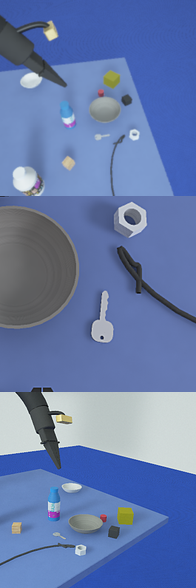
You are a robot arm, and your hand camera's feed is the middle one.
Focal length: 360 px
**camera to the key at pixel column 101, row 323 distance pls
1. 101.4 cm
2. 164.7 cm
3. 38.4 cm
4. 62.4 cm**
3

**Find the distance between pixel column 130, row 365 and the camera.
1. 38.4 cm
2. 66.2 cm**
1

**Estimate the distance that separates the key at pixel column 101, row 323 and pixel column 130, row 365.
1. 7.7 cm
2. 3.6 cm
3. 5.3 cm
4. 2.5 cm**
3

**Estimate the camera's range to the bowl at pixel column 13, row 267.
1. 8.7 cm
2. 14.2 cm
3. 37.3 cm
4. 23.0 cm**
3

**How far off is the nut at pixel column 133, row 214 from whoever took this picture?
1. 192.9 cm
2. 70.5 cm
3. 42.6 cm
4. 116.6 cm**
3

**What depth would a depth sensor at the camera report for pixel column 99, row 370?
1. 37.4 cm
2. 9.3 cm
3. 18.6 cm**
1

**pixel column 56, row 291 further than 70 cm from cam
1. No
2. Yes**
1

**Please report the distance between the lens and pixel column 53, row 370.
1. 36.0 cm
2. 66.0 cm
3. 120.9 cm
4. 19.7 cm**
1

